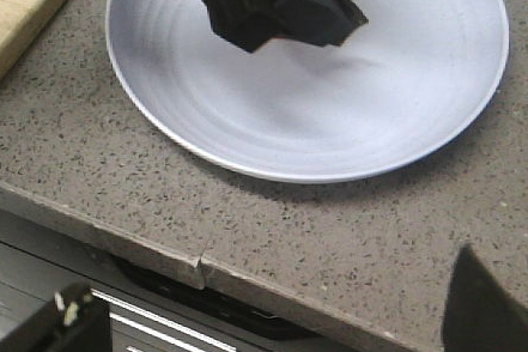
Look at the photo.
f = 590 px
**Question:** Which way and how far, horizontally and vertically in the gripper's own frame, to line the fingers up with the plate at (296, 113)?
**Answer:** 1.5 cm right, then 2.1 cm down

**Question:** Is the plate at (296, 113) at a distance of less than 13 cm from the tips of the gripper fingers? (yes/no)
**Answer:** No

